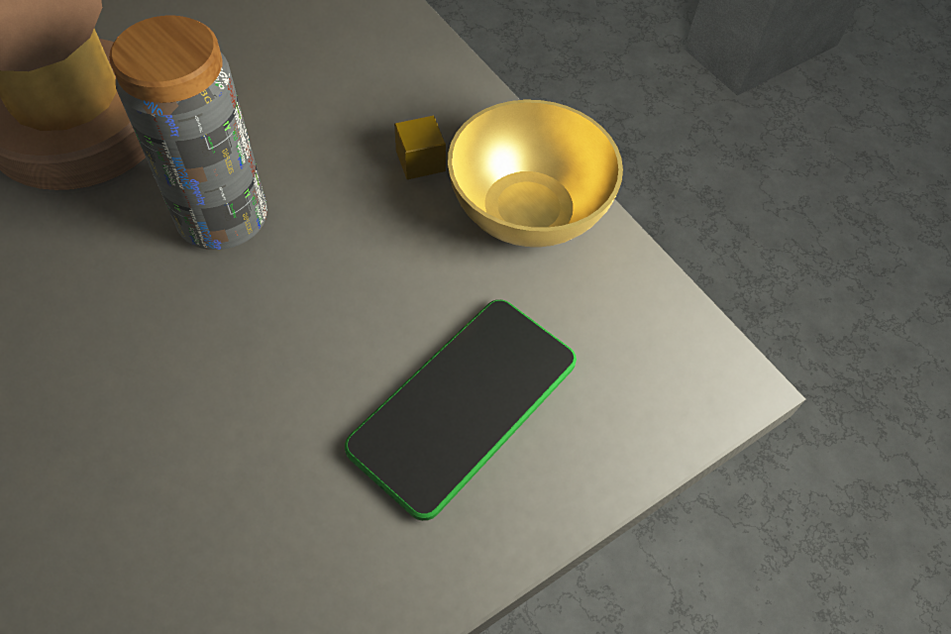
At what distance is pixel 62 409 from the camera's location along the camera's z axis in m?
0.498

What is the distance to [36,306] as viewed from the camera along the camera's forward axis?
53.6cm

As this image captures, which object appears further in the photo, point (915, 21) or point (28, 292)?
point (915, 21)

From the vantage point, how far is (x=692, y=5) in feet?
6.550

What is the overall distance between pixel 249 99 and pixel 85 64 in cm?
12.6

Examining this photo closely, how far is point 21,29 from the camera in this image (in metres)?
0.486

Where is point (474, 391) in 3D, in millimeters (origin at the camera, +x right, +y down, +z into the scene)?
(-1, 46, 507)

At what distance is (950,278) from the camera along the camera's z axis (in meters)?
1.586

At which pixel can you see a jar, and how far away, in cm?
[190,129], 46.5 cm

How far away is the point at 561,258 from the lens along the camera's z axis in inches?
22.60

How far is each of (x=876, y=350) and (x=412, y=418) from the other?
1261 mm

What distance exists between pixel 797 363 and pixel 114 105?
4.080 feet

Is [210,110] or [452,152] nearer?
[210,110]

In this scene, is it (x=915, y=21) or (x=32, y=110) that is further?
(x=915, y=21)

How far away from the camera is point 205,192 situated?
51.0cm

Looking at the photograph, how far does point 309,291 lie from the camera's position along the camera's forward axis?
0.551 metres

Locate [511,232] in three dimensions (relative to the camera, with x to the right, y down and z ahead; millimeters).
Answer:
(23, -55, 528)

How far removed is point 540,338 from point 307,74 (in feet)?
1.001

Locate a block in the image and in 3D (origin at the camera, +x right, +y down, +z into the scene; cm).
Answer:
[420, 147], at (-3.9, -12.1, 58.4)
